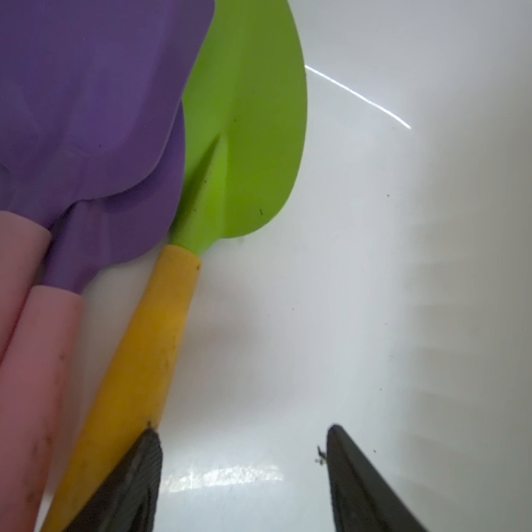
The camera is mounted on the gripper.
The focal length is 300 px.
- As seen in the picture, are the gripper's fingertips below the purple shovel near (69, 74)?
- Yes.
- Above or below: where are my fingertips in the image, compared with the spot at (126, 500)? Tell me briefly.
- The fingertips appear above the spot at (126, 500) in the image.
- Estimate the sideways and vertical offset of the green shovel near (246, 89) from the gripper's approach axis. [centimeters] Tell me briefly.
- Move the gripper 0.1cm to the right and 9.4cm up.
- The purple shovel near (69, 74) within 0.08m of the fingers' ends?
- No.
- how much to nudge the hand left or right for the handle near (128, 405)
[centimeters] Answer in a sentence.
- In the left-right direction, the handle near (128, 405) is displaced from the claw by 3.5cm to the left.
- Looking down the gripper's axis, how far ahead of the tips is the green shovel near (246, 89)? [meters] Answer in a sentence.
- Measured along the approach axis, the fingertips are short of the green shovel near (246, 89) by 0.055m.
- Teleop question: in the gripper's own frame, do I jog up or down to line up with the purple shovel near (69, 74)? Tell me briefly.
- Move the gripper up.
